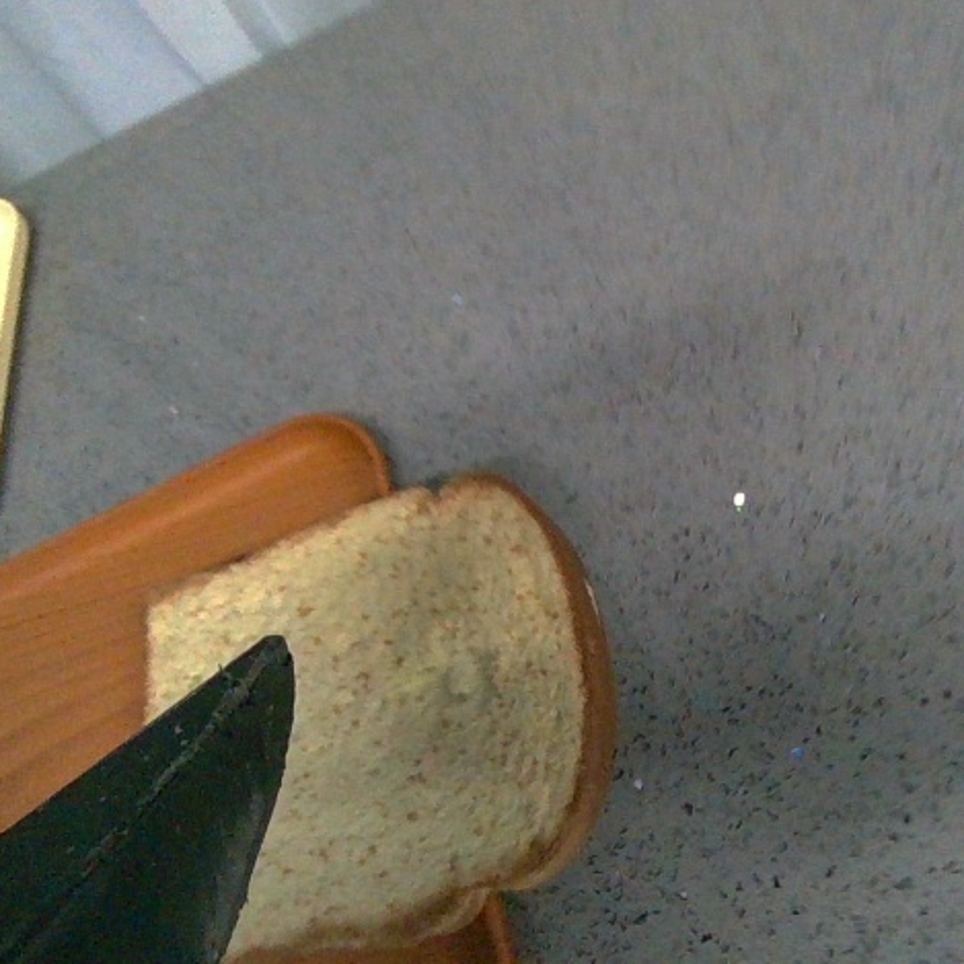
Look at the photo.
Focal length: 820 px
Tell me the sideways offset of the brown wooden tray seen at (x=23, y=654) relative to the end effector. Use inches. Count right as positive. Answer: -8.0
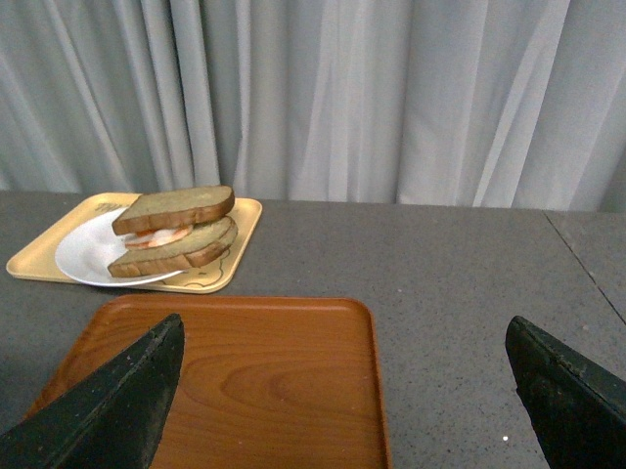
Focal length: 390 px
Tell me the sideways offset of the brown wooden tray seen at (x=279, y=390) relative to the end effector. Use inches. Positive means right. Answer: -1.6
